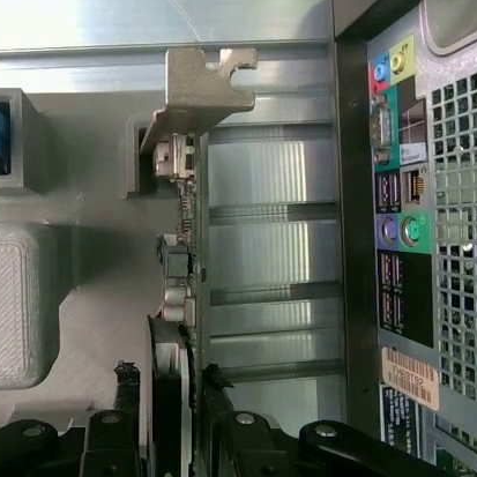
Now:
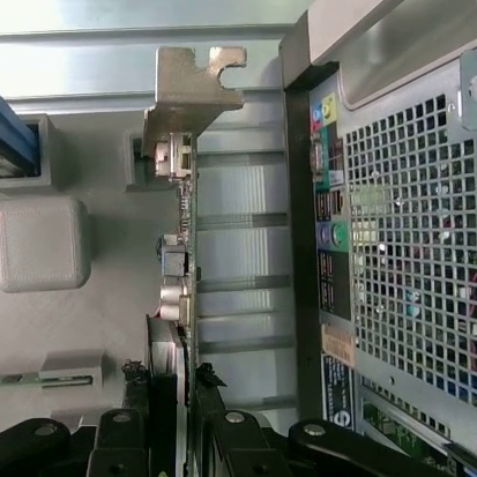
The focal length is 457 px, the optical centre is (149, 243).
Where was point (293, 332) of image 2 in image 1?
[342, 355]
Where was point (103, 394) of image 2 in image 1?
hidden
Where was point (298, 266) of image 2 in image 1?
[351, 271]
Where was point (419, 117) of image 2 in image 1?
out of view
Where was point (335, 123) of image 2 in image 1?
[412, 78]
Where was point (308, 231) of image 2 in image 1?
[364, 226]
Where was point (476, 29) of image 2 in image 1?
out of view
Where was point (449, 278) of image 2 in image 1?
out of view
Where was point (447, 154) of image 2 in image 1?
out of view
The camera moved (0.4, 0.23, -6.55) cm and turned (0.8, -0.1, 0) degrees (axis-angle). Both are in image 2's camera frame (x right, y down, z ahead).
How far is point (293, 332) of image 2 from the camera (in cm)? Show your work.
Match in image 1: (342, 355)
Lens distortion: small
Without the rotation = (342, 355) rotated by (-0.8, 0.1, 0) degrees = (344, 362)
Shift in x = 344 - 293 = 51 px
Pixels from centre = 344 - 149 = 195 px
Depth = (focal length * move right - pixels from centre * move ahead) / shift = (457 * 0.4 - 195 * (-6.55)) / 51 = (182.8 - (-1277.25)) / 51 = 1460.05 / 51 = 28.6 cm
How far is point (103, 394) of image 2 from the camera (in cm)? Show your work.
Match in image 1: hidden, so can't triangulate
Estimated depth ~ 28.1 cm
